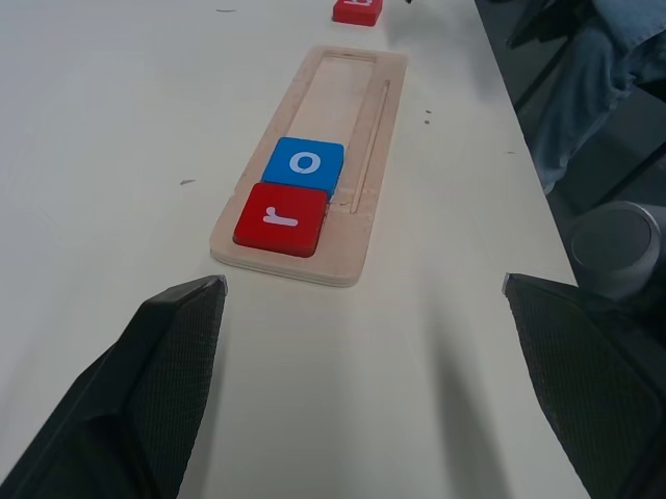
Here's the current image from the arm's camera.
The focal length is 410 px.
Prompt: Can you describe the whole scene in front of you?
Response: A light wooden tray sits on a white table, holding a red tile and a blue tile with white letters on them, with part of the tray left empty. Another red tile is partly visible at the top edge of the view. Off the right side of the table there is a person's leg in jeans and a rounded grey object.

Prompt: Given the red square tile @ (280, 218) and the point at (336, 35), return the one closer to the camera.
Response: The red square tile @ (280, 218)

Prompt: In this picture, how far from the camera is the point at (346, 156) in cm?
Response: 19.7 centimetres

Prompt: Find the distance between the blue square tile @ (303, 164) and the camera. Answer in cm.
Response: 18.1 centimetres

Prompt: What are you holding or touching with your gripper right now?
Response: Nothing; the gripper is open and empty.

